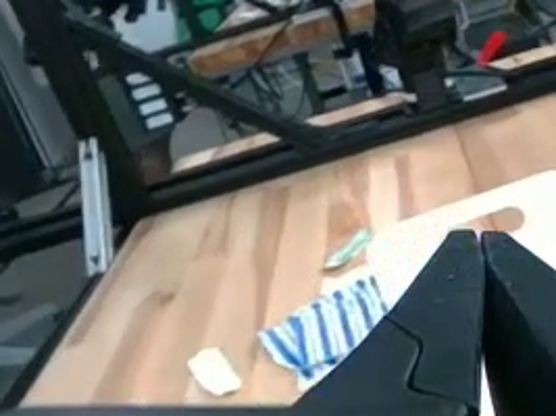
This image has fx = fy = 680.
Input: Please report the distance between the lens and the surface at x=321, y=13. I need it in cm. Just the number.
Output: 175.7
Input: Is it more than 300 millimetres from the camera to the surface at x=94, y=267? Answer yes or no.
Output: yes
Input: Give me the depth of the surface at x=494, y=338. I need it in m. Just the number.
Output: 0.089
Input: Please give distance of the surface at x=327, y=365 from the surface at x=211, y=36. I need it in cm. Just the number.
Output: 163.4
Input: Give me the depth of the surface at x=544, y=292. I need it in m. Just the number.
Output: 0.079
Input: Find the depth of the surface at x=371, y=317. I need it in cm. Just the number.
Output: 46.9
